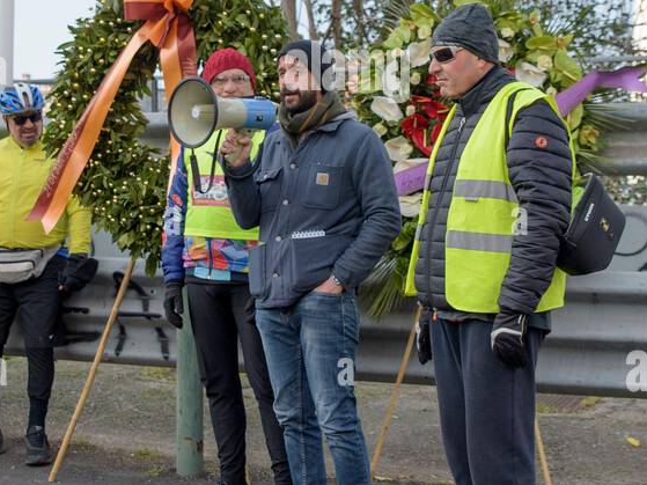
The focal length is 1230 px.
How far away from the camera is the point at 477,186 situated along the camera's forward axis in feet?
15.9

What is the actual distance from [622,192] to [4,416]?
4741 mm

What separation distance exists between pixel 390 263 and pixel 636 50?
5.08m

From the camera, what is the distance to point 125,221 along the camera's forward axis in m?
6.98

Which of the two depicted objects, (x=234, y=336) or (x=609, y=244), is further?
(x=234, y=336)

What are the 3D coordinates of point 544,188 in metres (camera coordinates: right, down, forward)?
(0.84, -0.21, 4.69)

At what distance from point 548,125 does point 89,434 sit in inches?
172

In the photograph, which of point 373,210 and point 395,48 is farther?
point 395,48

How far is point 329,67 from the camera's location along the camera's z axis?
5.87m

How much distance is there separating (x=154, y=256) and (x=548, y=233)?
2.94 metres

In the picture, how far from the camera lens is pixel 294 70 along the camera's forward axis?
561cm

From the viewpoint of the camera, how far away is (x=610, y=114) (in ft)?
21.0

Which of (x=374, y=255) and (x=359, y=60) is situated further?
(x=359, y=60)

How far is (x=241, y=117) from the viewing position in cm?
558

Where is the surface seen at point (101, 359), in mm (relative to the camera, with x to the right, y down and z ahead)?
(-1313, 684, 7424)

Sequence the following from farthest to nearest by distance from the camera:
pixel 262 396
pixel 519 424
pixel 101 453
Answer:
pixel 101 453
pixel 262 396
pixel 519 424

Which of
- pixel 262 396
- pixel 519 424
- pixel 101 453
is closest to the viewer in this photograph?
pixel 519 424

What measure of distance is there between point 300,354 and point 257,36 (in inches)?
80.9

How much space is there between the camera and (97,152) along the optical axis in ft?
23.7

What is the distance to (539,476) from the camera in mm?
6774

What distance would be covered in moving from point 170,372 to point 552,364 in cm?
487

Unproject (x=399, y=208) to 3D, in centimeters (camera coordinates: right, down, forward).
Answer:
(35, -16, 568)

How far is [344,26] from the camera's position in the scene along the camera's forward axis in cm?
1040
